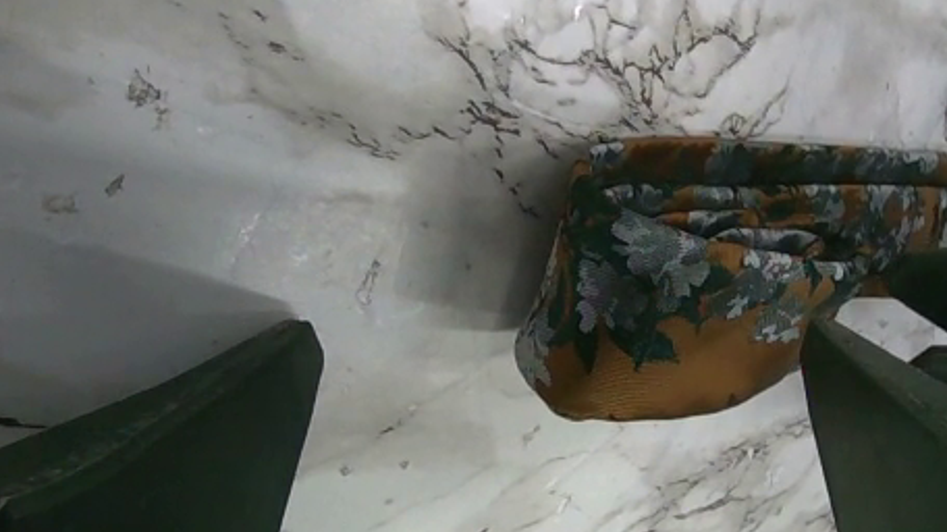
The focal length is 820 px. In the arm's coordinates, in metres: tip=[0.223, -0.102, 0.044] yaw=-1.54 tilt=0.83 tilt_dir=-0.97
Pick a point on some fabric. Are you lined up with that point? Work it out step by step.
Fabric: at (698, 256)
Going straight down, the gripper lands at: (454, 271)
Error right in the image: about 0.027 m
Error up in the image: about 0.011 m
Image right, in the arm's axes = (cos(yaw), sin(yaw)) = (cos(-1.54), sin(-1.54)) = (0.031, -1.000)
Image up, in the arm's axes = (-sin(yaw), cos(yaw)) = (1.000, 0.031)
Move = error right * image right + error up * image up = 0.027 * (0.031, -1.000) + 0.011 * (1.000, 0.031) = (0.012, -0.027) m
Target = tip + move = (0.223, -0.102) + (0.012, -0.027) = (0.235, -0.129) m
Length of the move = sqrt(0.012^2 + (-0.027)^2) = 0.030 m
Lined up (within 0.02 m)? 0.030 >= 0.02, so no
